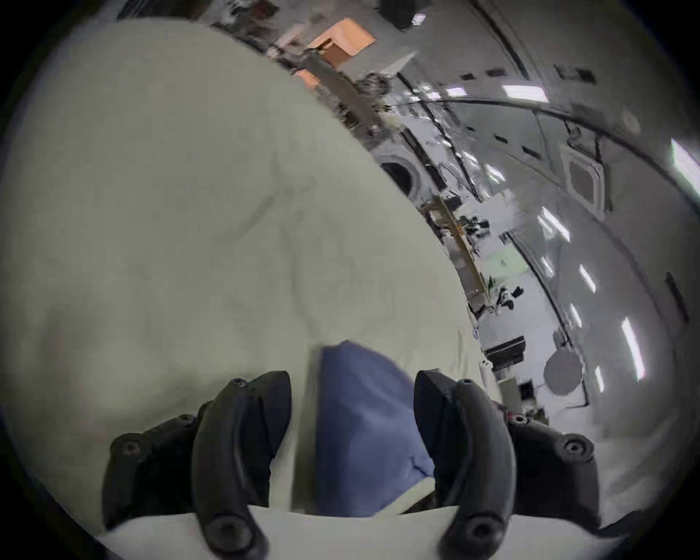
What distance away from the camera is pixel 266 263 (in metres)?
0.153

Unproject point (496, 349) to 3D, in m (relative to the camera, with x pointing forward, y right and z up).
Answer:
(4.602, 4.024, -1.885)

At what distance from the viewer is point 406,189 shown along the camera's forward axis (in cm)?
152.2

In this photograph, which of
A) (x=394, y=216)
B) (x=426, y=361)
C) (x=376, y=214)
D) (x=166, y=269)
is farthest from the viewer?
(x=394, y=216)

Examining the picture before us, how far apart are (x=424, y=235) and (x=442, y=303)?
40.0 cm

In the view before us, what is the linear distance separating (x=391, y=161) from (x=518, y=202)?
6763 mm

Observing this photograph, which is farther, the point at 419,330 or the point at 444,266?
the point at 444,266

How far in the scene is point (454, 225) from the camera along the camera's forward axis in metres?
1.697

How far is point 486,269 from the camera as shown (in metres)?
4.749

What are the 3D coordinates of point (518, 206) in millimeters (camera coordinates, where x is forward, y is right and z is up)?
(5217, 5696, 2495)

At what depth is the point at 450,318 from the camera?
58.1 centimetres

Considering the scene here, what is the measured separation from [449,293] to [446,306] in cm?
18.5

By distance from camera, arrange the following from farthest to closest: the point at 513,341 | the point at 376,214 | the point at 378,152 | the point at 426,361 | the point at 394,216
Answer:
the point at 513,341, the point at 378,152, the point at 394,216, the point at 376,214, the point at 426,361

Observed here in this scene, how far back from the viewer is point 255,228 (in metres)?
0.156

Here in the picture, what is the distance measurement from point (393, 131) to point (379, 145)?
15.8 cm

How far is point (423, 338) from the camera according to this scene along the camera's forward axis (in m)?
0.336

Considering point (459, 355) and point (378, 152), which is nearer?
point (459, 355)

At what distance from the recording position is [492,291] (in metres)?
3.860

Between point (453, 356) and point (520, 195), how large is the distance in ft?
24.922

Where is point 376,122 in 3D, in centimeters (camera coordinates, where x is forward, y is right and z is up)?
(121.0, 18.7, 113.9)

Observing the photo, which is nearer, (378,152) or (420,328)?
(420,328)

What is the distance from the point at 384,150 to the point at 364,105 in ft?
1.214

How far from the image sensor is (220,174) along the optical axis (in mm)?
141
